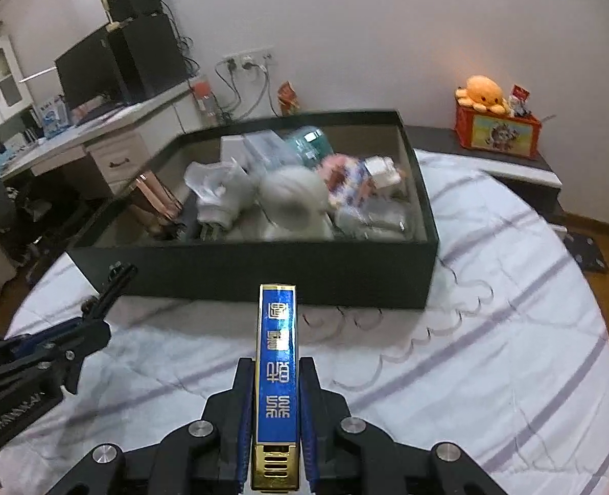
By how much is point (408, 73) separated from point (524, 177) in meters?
0.604

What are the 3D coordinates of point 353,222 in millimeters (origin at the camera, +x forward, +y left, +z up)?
(236, -37, 19)

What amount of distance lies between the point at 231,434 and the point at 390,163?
0.268 metres

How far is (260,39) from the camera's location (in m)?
1.139

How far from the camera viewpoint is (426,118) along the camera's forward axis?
1213 mm

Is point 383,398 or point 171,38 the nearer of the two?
point 383,398

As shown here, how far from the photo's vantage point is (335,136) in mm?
352

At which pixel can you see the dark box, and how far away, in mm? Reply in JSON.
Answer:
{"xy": [279, 272], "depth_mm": 185}

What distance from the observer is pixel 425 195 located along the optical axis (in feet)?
0.607

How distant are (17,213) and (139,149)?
0.970 metres

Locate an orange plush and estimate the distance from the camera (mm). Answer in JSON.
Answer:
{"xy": [484, 90], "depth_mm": 882}

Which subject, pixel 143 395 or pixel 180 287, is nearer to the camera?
pixel 143 395

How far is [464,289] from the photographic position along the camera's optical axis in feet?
0.634

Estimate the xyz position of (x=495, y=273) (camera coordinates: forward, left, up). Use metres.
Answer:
(0.199, -0.140, -0.014)

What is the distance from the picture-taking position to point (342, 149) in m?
0.358

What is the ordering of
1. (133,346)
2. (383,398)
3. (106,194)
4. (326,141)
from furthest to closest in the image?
(106,194), (326,141), (133,346), (383,398)

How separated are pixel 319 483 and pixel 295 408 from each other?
0.111ft

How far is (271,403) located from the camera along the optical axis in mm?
90

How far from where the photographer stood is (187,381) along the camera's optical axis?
170mm
